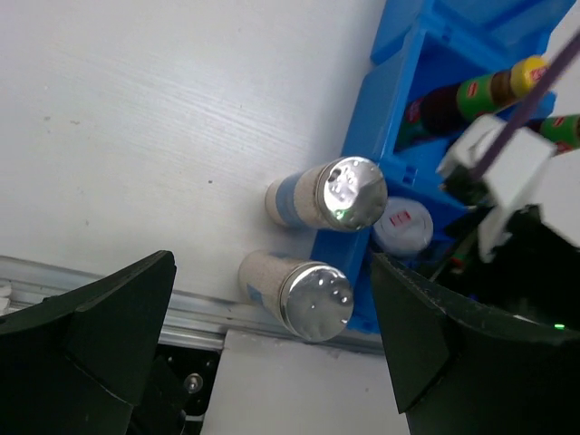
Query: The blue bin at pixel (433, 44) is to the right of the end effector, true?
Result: yes
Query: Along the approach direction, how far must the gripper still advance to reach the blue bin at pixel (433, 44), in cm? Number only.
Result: 27.9
